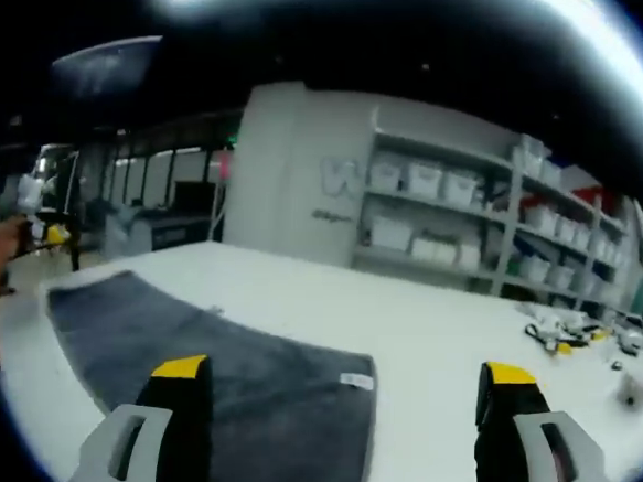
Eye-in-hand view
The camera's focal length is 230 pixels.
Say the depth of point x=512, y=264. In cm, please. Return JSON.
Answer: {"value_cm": 200.2}
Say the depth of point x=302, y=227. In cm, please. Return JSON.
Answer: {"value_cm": 277.4}
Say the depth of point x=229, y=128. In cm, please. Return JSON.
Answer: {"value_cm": 340.1}
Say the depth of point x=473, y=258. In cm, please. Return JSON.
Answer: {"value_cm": 203.6}
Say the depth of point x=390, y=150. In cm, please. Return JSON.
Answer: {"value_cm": 243.7}
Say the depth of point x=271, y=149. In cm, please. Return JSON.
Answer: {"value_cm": 264.7}
